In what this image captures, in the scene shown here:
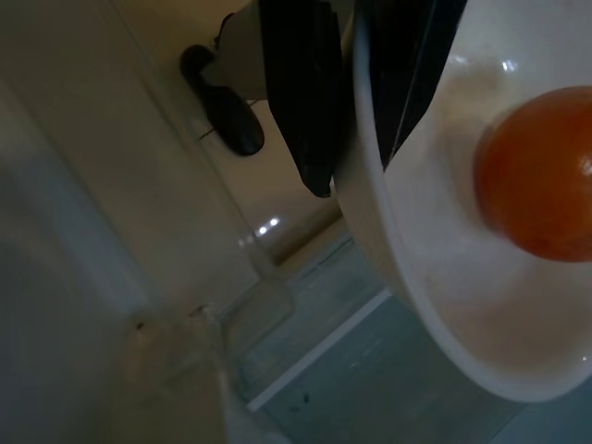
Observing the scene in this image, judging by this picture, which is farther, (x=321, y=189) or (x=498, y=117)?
(x=498, y=117)

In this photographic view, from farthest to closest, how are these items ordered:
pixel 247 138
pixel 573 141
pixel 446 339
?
pixel 247 138
pixel 573 141
pixel 446 339

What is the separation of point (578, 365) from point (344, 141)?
0.10m

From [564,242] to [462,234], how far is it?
0.03 metres

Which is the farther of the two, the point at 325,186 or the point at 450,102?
the point at 450,102

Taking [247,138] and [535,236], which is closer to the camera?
[535,236]

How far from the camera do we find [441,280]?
0.413 ft

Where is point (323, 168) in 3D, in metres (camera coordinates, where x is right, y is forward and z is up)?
(0.006, 0.082, 0.013)

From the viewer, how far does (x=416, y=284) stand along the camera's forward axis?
0.07 meters

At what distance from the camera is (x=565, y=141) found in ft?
0.34

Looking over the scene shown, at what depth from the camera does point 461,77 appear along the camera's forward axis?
5.34 inches

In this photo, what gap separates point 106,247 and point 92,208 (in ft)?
0.22

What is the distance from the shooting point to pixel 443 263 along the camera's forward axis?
0.422ft

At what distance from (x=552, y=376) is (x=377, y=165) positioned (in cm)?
8.4

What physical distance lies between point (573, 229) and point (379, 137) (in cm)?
7.1

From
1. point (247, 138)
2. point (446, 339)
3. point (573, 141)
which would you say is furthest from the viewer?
point (247, 138)

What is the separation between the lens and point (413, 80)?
0.07m

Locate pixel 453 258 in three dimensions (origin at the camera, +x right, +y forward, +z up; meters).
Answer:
(0.056, 0.131, -0.011)

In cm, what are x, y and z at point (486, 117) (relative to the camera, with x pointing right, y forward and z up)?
(7.2, 13.8, 4.2)

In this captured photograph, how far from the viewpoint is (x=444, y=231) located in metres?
0.13

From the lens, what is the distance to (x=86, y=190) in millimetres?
585

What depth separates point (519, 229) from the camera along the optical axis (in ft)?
0.39

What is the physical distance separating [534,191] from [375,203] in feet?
0.23
